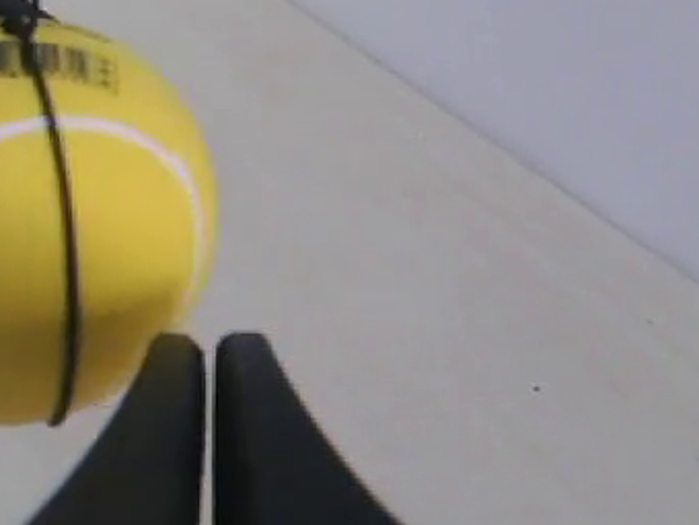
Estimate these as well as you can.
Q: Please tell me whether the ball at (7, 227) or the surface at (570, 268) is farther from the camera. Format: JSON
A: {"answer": "surface at (570, 268)"}
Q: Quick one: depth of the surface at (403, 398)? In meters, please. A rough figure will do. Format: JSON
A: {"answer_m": 0.42}
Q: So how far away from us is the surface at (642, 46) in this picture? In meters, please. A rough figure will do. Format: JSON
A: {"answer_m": 0.51}
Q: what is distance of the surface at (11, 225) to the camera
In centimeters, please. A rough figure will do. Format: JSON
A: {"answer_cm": 12}
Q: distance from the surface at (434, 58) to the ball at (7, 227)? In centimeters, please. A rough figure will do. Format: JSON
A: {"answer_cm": 53}
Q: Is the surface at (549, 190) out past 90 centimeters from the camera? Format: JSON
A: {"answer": false}
